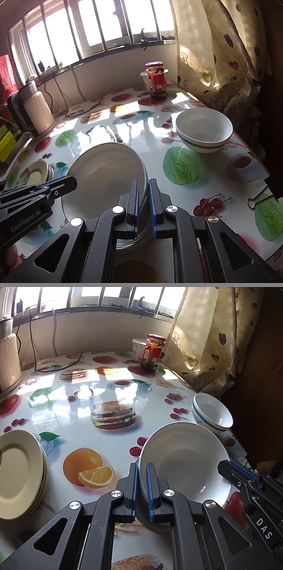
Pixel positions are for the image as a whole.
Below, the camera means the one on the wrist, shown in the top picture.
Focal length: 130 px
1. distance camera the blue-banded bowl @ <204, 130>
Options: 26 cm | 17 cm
26 cm
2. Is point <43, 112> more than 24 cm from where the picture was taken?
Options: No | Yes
Yes
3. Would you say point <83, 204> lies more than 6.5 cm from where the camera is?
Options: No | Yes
Yes
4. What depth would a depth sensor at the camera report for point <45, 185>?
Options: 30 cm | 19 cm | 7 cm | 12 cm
12 cm
